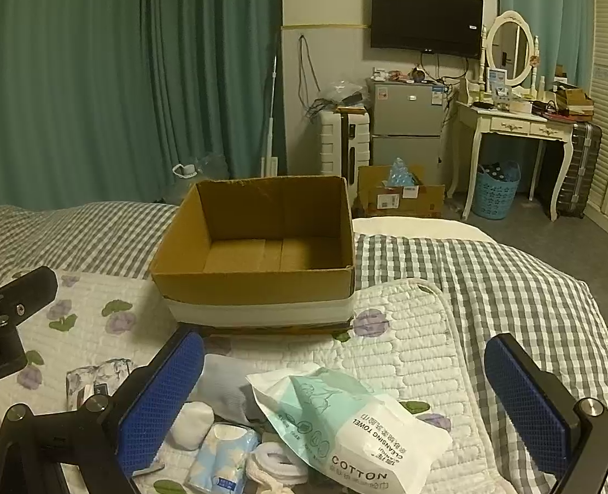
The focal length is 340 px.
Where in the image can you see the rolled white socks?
(278, 465)

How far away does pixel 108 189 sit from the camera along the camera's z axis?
1.649 metres

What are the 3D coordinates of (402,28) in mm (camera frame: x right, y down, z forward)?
(580, -1372, 1717)

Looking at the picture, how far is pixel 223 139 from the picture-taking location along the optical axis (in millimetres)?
2278

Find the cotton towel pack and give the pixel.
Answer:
(351,425)

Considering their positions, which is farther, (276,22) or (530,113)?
(276,22)

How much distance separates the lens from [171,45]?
189.8cm

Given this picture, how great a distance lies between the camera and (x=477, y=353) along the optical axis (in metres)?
0.340

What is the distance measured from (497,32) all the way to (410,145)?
1089 mm

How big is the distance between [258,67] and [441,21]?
1.248 metres

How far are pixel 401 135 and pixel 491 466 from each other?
1811 mm

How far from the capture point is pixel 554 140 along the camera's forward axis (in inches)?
63.75

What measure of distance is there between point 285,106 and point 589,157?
2167mm

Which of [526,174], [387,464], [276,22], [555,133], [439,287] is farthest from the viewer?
[526,174]

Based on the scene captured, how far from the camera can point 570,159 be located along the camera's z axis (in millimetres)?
1660

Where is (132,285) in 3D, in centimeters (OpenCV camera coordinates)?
(-26.9, 6.1, 47.3)

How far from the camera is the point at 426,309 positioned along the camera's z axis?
0.403 meters

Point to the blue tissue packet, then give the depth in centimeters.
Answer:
[221,465], 25.2 centimeters

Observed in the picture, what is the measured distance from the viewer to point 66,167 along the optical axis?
127.3 cm

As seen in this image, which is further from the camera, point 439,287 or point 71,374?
point 439,287
